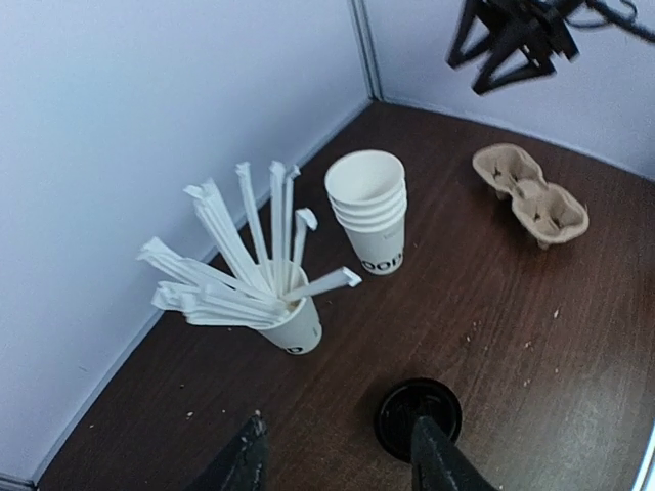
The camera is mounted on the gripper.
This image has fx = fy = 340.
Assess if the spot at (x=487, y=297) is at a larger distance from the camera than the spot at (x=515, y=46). yes
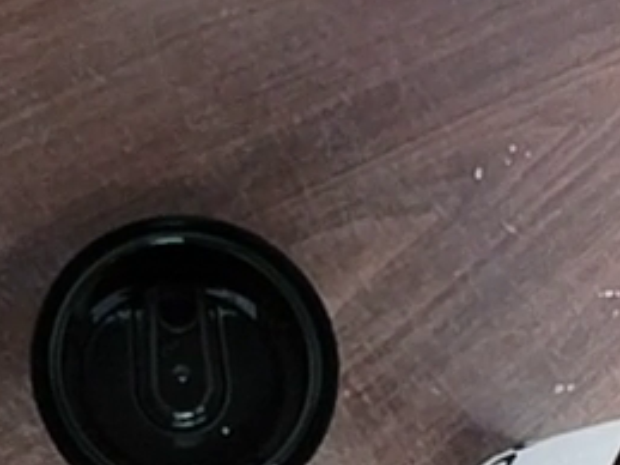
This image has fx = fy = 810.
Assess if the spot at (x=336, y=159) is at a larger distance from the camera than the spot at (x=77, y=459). yes
